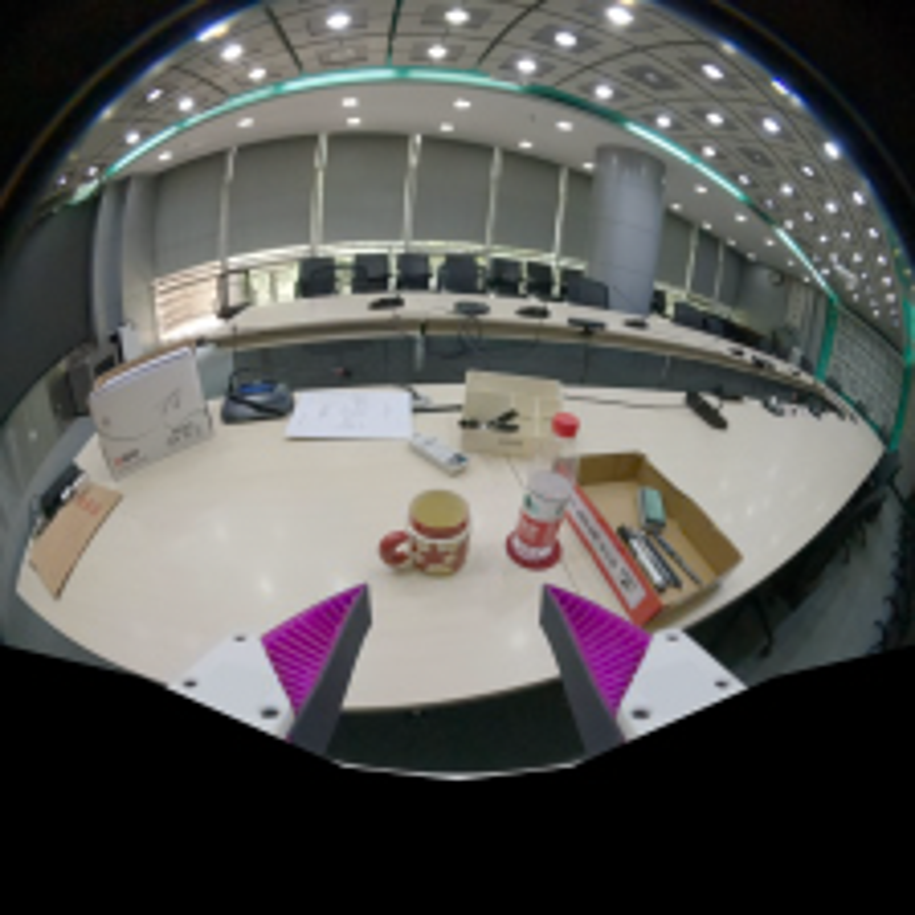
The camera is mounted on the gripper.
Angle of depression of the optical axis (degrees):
34
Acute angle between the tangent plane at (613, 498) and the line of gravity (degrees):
89
